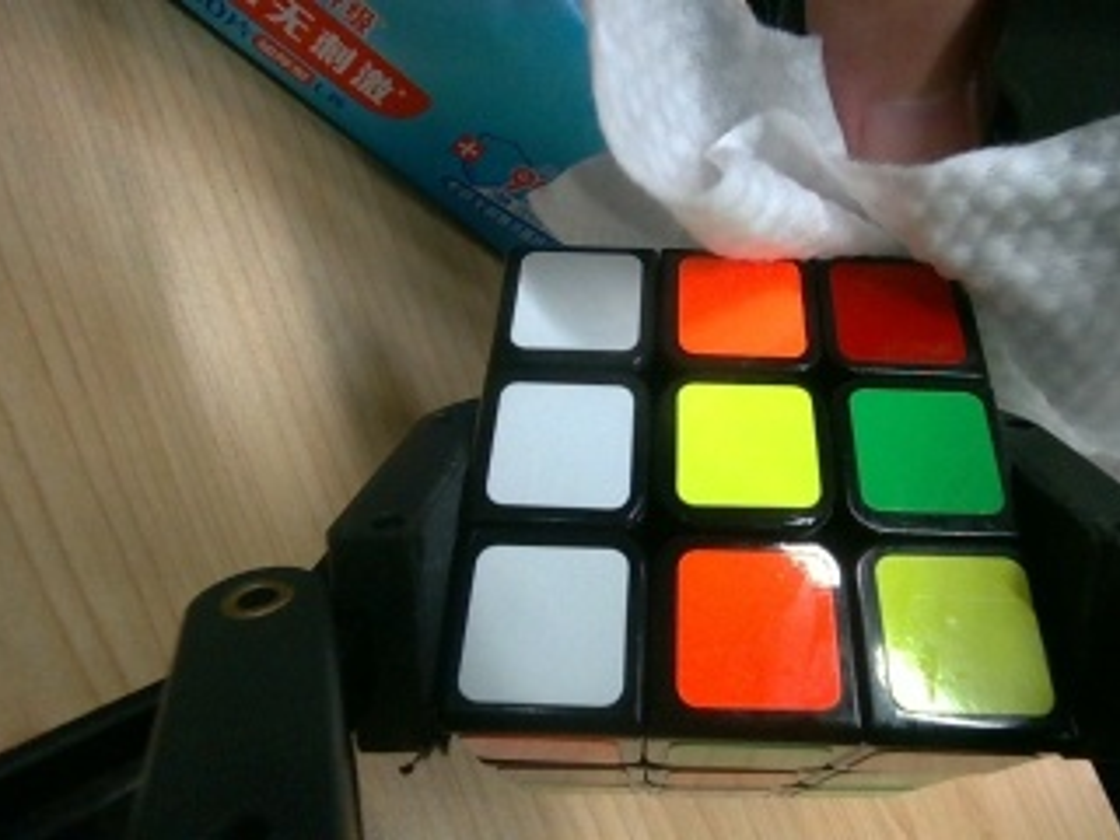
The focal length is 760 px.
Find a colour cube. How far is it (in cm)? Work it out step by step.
Pixel: (743, 621)
Endpoints: (463, 512), (1016, 533)
Size in the image = sqrt((1016 - 463)^2 + (533 - 512)^2) = 553 px
True size: about 5.9 cm
Distance = focal length * true size / size in the image = 760 * 5.9 / 553 = 8.1 cm
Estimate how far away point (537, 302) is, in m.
0.10
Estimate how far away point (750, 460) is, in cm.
8.5
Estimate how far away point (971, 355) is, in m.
0.09
